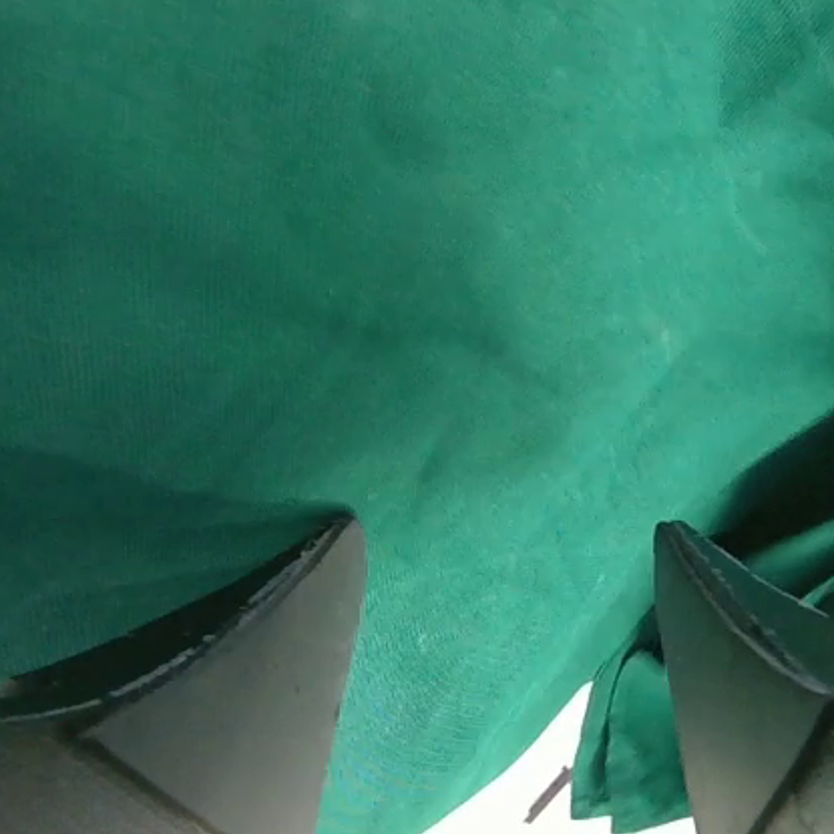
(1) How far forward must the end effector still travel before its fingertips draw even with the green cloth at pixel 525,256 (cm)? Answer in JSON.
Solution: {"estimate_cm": 2.2}
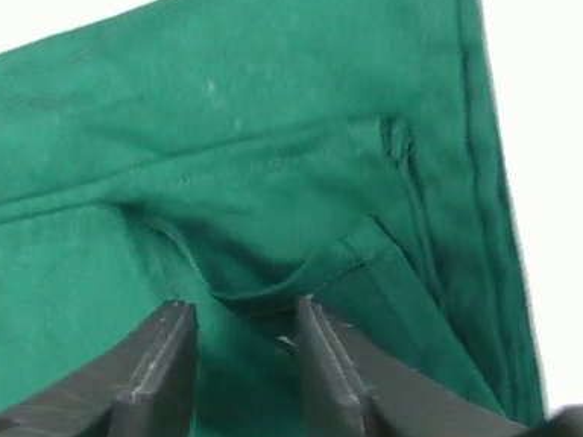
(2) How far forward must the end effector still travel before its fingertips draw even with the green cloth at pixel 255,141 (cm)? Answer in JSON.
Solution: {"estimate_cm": 3.9}
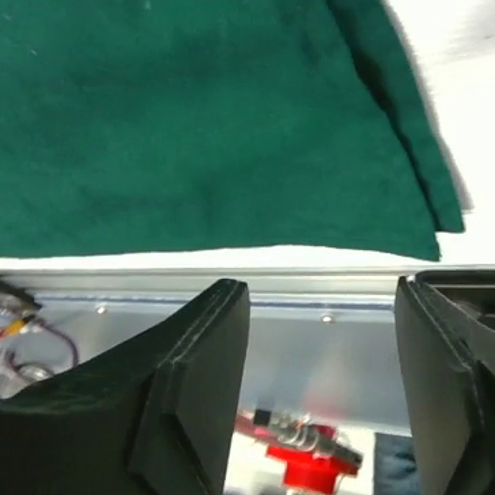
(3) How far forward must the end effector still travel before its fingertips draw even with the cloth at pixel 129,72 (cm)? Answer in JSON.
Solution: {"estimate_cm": 8.3}
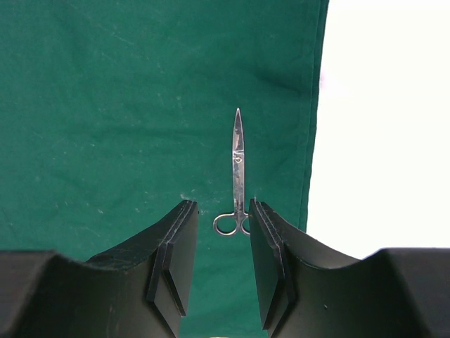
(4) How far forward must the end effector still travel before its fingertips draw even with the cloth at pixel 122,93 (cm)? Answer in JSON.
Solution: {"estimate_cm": 10.9}
